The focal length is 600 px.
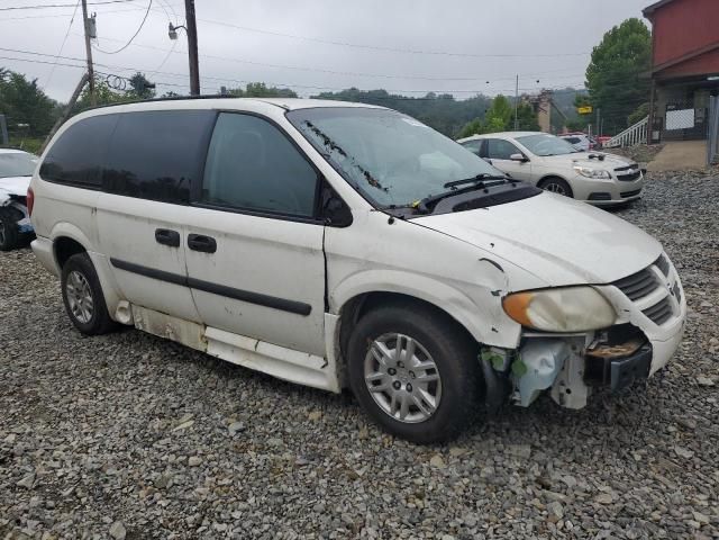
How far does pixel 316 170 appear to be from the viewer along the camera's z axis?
3.24 meters

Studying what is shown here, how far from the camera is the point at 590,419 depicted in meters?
3.22

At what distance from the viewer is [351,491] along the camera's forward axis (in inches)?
109

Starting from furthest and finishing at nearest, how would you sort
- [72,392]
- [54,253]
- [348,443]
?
1. [54,253]
2. [72,392]
3. [348,443]

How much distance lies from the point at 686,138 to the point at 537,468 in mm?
26268

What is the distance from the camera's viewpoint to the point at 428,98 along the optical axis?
1996 inches

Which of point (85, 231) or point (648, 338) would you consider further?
point (85, 231)

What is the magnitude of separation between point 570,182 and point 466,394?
27.1ft

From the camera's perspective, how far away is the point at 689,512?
252 centimetres

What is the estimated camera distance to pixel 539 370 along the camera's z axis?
2697 millimetres

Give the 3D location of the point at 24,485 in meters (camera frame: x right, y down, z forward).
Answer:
(-1.64, 1.05, 2.94)

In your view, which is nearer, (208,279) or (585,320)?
(585,320)

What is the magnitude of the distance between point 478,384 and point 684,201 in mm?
9451

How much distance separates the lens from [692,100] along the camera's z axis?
26.2 metres

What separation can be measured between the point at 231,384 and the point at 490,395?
1.83 metres

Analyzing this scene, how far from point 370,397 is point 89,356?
2507 mm

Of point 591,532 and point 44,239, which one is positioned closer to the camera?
point 591,532

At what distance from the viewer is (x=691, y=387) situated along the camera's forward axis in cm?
357

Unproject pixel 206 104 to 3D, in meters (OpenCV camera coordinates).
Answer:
(-0.99, -1.07, 3.90)

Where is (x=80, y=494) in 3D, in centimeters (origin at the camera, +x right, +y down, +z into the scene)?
(-132, 106, 286)

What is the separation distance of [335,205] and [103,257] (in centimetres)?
218

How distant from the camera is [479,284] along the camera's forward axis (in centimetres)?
269

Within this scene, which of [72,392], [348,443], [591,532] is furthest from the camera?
[72,392]
